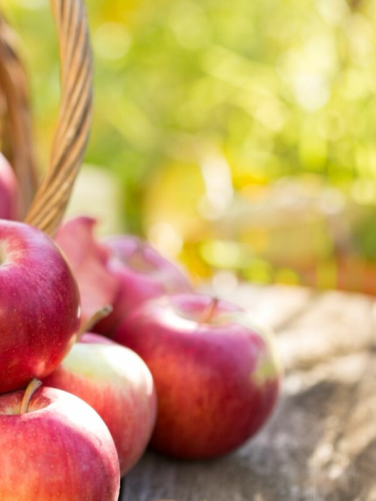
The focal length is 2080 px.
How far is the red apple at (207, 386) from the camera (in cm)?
90.5
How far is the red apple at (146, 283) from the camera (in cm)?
100.4
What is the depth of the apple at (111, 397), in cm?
86.1
